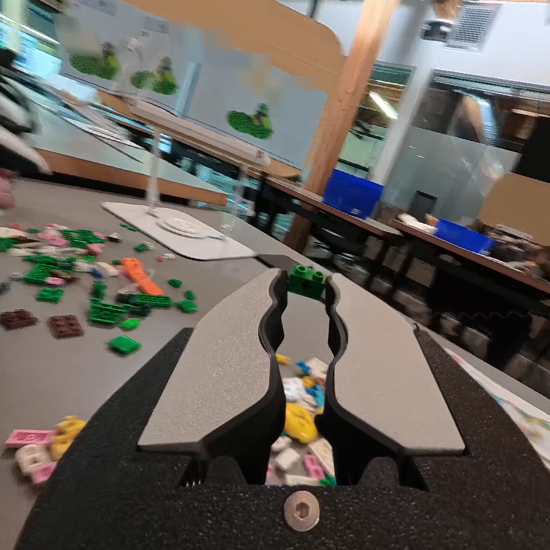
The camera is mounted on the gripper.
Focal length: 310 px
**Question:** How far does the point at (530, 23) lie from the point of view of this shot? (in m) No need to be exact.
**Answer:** It's roughly 2.90 metres from the lens.

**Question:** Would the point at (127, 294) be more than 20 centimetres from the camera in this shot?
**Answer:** yes

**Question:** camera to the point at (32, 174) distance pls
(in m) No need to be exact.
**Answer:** It's about 0.56 metres away.

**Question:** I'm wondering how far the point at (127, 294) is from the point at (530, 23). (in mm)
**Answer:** Estimated: 4375 millimetres.

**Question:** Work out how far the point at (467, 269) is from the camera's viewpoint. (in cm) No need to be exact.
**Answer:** The point at (467, 269) sits about 147 centimetres away.

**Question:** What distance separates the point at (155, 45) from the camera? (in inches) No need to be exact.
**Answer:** I'd estimate 19 inches.

